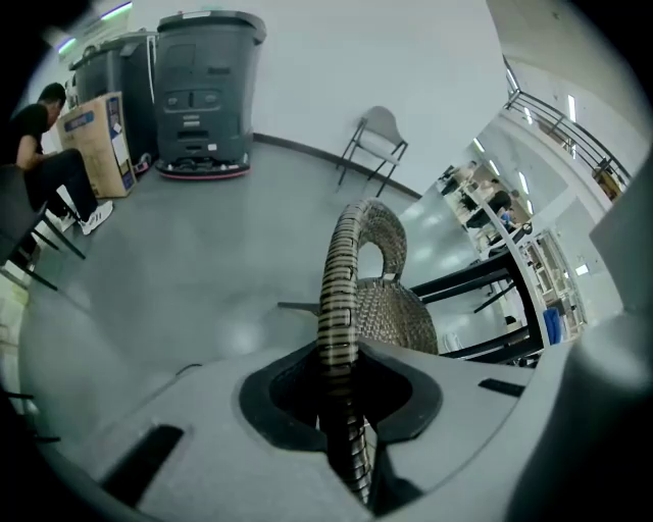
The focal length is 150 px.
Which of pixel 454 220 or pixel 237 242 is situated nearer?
pixel 237 242

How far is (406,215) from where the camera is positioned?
1.696 metres

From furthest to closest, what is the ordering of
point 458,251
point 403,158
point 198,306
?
point 458,251 → point 403,158 → point 198,306

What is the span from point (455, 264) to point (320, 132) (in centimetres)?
222.6

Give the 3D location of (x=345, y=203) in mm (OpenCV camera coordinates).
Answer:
(111, -509, 1290)

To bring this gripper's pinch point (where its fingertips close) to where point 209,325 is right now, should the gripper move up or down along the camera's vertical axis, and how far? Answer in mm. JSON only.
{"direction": "down", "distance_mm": 211}

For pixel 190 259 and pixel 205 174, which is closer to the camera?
pixel 190 259

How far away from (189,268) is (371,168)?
2015mm

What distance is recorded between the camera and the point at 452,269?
1598 mm

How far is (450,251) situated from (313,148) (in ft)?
7.031

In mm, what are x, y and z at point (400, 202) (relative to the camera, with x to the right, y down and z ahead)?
(864, -763, 1812)

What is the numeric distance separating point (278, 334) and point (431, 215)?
256.1 cm

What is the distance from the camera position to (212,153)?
28.16 inches

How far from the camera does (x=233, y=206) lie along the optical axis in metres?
0.814

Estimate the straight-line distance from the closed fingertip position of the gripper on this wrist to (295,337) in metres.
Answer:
0.636

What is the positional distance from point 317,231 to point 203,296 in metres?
0.733

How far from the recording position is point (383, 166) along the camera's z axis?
5.607 ft

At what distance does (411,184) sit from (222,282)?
2.418m

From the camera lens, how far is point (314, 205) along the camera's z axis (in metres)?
1.114

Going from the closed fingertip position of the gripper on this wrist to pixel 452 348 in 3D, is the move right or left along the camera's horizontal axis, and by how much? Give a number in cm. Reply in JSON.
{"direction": "right", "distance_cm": 96.5}

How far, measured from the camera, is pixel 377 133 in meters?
1.253

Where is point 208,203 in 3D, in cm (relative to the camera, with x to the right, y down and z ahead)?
(-74.0, -35.1, 74.9)

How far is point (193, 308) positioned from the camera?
0.511 m

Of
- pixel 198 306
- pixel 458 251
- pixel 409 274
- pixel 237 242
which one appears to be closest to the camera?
pixel 198 306

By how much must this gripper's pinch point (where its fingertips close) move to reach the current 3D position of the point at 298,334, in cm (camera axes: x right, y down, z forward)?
(-16.3, 28.0, 54.9)

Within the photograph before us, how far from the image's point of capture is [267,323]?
0.626 m

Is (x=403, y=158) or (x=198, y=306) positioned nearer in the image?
(x=198, y=306)
